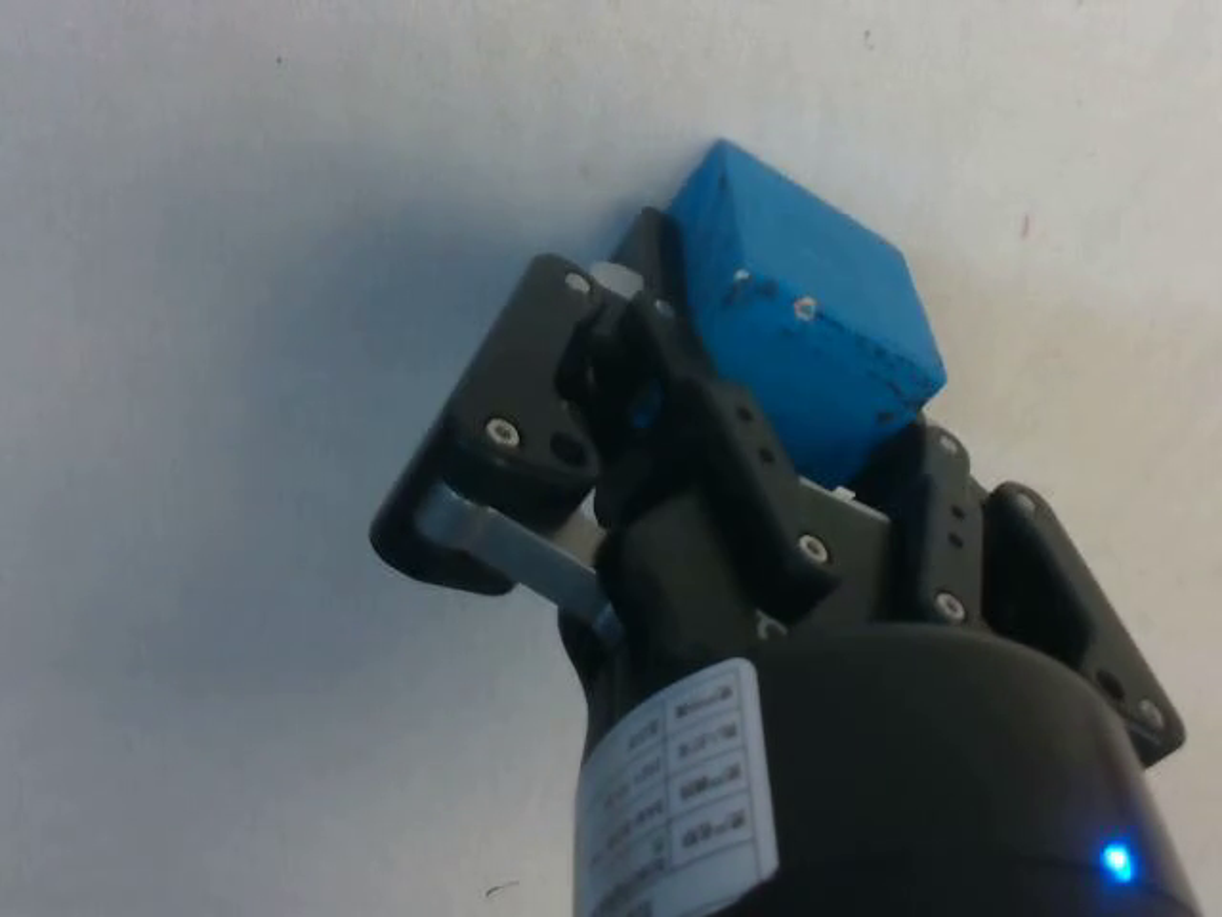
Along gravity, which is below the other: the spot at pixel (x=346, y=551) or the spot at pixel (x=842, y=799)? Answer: The spot at pixel (x=346, y=551)
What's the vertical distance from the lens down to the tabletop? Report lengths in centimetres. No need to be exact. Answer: 22 centimeters
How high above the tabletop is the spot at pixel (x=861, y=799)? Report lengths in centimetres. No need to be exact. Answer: 17 centimeters
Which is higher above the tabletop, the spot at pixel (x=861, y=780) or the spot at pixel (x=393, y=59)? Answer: The spot at pixel (x=861, y=780)
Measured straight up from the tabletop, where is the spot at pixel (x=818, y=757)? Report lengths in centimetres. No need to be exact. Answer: 16 centimeters
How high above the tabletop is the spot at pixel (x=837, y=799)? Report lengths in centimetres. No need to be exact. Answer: 17 centimeters
